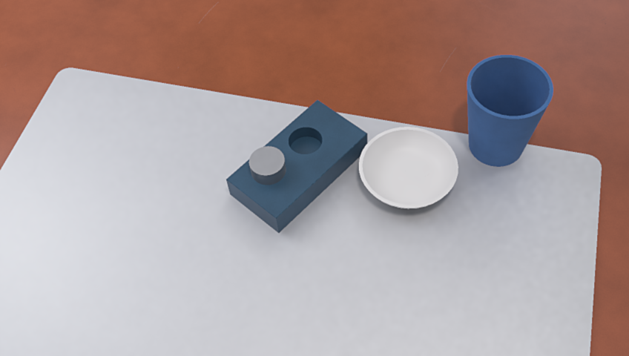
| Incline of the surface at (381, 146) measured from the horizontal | 50 degrees |
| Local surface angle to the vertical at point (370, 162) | 43 degrees |
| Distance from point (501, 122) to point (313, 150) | 165 mm |
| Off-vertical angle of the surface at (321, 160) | 90 degrees |
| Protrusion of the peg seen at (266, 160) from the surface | 14 mm |
